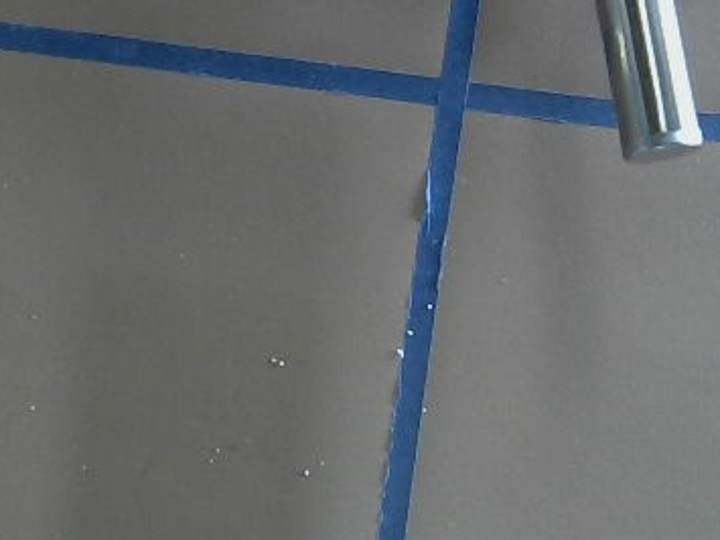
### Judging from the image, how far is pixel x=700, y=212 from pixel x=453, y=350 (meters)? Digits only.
0.102

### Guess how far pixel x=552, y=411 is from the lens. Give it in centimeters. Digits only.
33.9

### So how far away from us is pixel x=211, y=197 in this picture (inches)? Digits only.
13.6

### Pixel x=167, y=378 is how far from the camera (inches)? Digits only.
13.8

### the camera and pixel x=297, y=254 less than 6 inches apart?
Nope

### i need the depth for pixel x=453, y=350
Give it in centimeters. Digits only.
34.1

